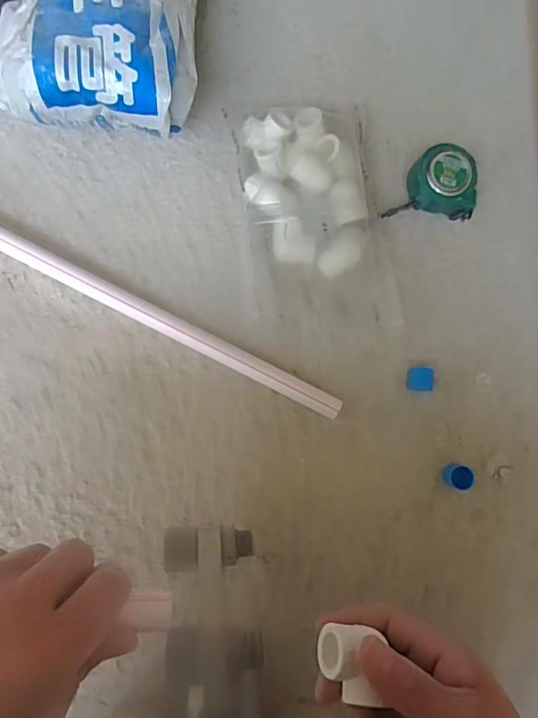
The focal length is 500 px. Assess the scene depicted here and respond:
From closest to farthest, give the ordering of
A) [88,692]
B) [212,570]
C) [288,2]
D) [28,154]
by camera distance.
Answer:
[212,570] → [88,692] → [28,154] → [288,2]

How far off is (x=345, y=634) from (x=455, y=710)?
0.066 m

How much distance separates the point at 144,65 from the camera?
0.405 metres

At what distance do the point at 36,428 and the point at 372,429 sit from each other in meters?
0.320

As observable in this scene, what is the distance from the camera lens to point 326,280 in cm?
49.4

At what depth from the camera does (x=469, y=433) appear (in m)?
0.492

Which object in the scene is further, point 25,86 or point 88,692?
point 88,692

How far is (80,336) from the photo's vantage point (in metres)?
0.490

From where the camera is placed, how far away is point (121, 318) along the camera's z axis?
49.2 cm

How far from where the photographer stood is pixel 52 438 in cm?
47.3

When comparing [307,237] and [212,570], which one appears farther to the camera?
[307,237]

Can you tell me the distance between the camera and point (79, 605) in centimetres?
23.0

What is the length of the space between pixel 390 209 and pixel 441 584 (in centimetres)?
37.0

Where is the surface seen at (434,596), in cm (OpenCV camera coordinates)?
(15.4, 22.2, 47.1)

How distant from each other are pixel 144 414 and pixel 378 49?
46.9 centimetres

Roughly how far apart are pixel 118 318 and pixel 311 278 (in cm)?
19.3

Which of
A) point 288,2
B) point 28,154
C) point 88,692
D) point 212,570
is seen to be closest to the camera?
point 212,570

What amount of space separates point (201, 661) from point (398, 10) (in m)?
0.676

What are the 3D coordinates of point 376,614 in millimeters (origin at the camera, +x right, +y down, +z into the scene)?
(69, 164, 324)

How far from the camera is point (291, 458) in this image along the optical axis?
1.580 feet

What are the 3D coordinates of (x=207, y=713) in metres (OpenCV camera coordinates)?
(-0.045, 0.259, 0.369)

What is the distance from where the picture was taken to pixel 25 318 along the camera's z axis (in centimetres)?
48.9

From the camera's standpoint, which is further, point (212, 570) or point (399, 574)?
point (399, 574)
